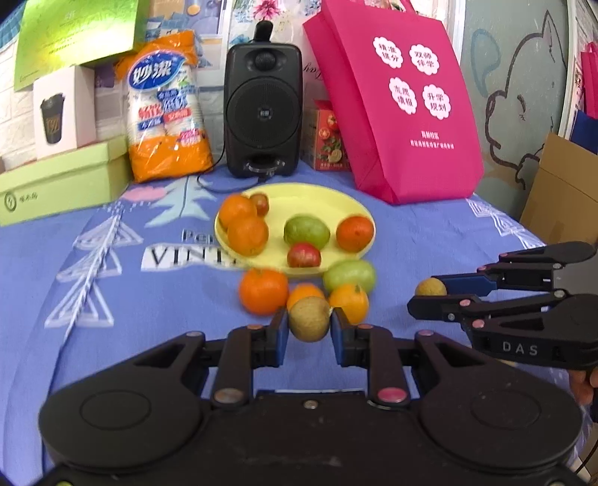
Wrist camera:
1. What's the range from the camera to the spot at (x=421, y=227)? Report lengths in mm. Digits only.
365
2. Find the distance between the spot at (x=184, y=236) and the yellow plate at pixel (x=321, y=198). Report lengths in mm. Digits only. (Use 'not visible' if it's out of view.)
193
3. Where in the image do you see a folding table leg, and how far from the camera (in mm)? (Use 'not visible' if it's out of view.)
not visible
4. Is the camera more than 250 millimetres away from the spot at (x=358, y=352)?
no
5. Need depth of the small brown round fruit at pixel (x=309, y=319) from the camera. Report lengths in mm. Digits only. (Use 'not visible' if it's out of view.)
142
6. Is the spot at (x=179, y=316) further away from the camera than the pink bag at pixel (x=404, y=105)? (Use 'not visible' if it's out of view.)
no
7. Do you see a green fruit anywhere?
yes
